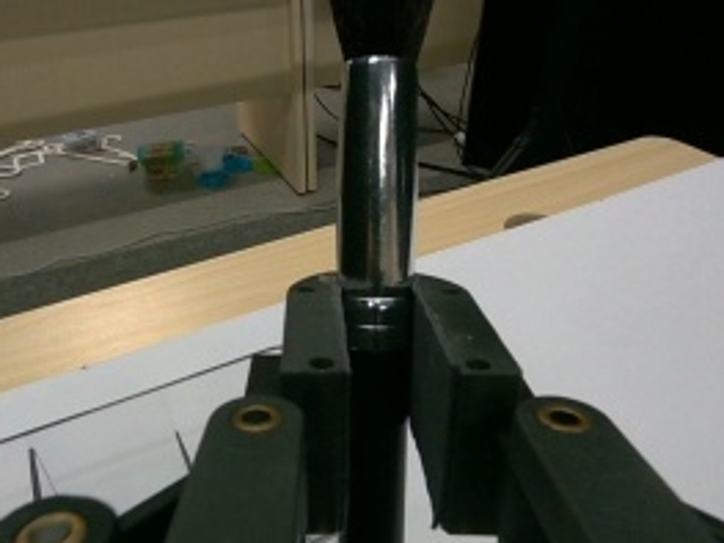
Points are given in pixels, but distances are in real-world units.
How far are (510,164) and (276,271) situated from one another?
116.4 centimetres

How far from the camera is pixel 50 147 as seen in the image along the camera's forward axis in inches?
84.03

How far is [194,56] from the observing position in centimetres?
145.0

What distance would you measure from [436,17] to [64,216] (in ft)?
3.954

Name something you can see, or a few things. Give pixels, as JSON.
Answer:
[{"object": "brush", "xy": [375, 161]}]

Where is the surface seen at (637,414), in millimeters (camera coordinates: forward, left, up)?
(308, -138, -72)

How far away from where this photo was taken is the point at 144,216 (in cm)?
174.6

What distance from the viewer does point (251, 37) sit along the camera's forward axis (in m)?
1.492

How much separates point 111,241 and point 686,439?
1597 mm

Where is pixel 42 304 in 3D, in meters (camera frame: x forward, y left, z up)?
(1.403, 0.778, -0.080)

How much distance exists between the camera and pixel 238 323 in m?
0.358

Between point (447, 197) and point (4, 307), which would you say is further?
point (4, 307)

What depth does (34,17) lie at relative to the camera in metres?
1.249

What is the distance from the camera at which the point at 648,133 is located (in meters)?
1.277

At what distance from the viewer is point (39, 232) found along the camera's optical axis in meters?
1.662

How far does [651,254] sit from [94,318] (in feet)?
1.247

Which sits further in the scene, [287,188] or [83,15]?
[287,188]

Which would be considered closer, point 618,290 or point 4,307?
point 618,290
